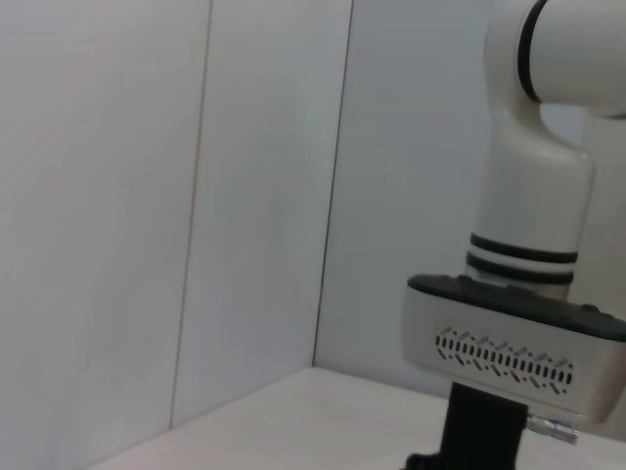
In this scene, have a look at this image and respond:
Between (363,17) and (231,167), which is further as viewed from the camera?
(363,17)

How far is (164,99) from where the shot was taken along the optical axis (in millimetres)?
633

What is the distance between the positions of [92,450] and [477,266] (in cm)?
44.2

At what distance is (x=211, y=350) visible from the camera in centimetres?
76.1

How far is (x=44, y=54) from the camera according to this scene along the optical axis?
49.7cm

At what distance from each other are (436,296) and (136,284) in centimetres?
40.7

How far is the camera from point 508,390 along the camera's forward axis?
0.289 m

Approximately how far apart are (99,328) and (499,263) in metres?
0.399

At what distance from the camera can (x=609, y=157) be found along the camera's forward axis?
1.628 m

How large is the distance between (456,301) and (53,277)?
380 millimetres

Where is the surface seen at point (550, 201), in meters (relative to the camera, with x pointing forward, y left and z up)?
(0.349, -0.142, 0.021)

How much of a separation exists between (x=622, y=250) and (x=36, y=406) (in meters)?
1.563

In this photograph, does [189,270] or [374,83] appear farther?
[374,83]

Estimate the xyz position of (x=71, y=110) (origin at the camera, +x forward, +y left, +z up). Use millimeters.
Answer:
(528, 206, 112)

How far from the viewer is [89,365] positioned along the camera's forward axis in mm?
581

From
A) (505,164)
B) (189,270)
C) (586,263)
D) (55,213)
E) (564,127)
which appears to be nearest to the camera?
(505,164)

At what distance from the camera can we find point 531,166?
1.150 ft

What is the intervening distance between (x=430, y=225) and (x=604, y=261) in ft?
3.089

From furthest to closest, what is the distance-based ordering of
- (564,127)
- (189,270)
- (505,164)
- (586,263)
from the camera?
(586,263)
(564,127)
(189,270)
(505,164)

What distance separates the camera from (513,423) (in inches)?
12.82

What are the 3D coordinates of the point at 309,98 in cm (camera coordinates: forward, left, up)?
(91.8, -0.5, 21.4)

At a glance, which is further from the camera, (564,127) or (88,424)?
(564,127)

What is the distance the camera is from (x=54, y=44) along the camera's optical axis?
1.653 ft
